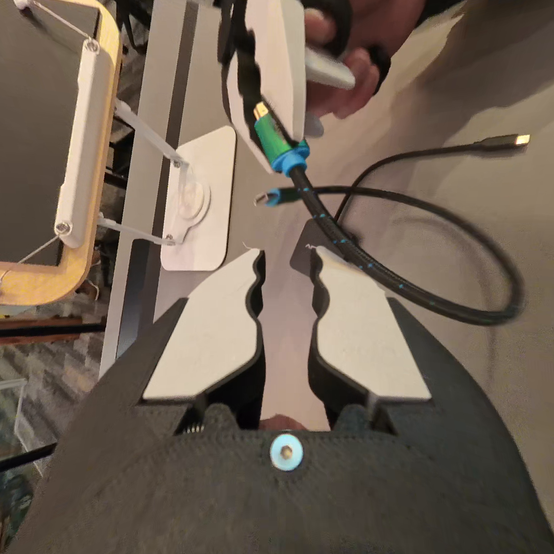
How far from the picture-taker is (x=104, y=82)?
0.280 m

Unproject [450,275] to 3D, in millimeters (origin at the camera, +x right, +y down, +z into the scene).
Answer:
(148, -2, 213)

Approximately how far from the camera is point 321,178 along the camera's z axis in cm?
29.7

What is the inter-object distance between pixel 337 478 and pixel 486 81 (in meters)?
0.309

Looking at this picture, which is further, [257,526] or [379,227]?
[379,227]

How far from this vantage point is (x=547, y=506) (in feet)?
0.555

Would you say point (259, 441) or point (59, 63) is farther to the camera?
point (59, 63)

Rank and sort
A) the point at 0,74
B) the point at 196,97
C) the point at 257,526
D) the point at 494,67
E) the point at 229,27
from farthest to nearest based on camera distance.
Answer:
the point at 196,97 > the point at 0,74 > the point at 494,67 > the point at 229,27 > the point at 257,526

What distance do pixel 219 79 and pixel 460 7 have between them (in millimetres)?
347

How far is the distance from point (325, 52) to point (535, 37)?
0.196m

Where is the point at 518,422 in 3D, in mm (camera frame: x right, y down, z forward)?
(175, 104, 181)

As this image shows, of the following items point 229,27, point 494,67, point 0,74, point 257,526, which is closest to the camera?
point 257,526

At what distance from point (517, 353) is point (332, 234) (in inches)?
7.42

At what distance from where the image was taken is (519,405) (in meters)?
0.181

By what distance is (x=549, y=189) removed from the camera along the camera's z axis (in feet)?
0.590

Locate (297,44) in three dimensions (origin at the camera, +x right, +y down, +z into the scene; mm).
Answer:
(9, -101, 110)

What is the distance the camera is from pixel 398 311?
8.5 centimetres

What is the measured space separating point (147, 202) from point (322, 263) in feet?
1.728

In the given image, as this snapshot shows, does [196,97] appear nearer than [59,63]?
No

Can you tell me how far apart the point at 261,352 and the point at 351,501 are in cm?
4.1

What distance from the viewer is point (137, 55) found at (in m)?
2.346

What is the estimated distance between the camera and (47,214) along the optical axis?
0.267 m

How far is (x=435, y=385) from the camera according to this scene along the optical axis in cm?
6.3
